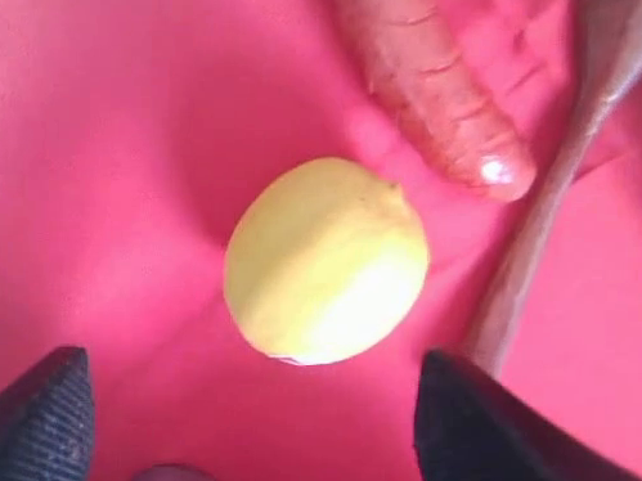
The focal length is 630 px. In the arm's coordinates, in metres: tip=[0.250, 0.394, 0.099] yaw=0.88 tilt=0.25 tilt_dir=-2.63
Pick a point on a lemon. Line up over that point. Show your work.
Lemon: at (327, 254)
Spot straight below the gripper: (304, 285)
Error right in the image ≈ 0.005 m
Error up in the image ≈ 0.009 m
Image right, in the arm's axes = (cos(yaw), sin(yaw)) = (cos(0.88), sin(0.88)) = (0.637, 0.771)
Image up, in the arm's axes = (-sin(yaw), cos(yaw)) = (-0.771, 0.637)
Move = error right × image right + error up × image up = 0.005 × (0.637, 0.771) + 0.009 × (-0.771, 0.637) = (-0.004, 0.010) m
Goal = tip + move = (0.250, 0.394) + (-0.004, 0.010) = (0.246, 0.404) m
Distance to move = √((-0.004)² + 0.010²) = 0.011 m
Lined up to begin with (within 0.02 m)? 0.011 < 0.02, so yes
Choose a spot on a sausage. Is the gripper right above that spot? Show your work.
Sausage: at (393, 23)
Spot straight below the gripper: (304, 285)
Error right in the image ≈ 0.017 m
Error up in the image ≈ 0.072 m
Image right, in the arm's axes = (cos(yaw), sin(yaw)) = (cos(0.88), sin(0.88)) = (0.637, 0.771)
Image up, in the arm's axes = (-sin(yaw), cos(yaw)) = (-0.771, 0.637)
Move = error right × image right + error up × image up = 0.017 × (0.637, 0.771) + 0.072 × (-0.771, 0.637) = (-0.045, 0.059) m
Goal = tip + move = (0.250, 0.394) + (-0.045, 0.059) = (0.205, 0.453) m
Distance to move = √((-0.045)² + 0.059²) = 0.074 m
Lined up (within 0.02 m)? 0.074 ≥ 0.02, so no
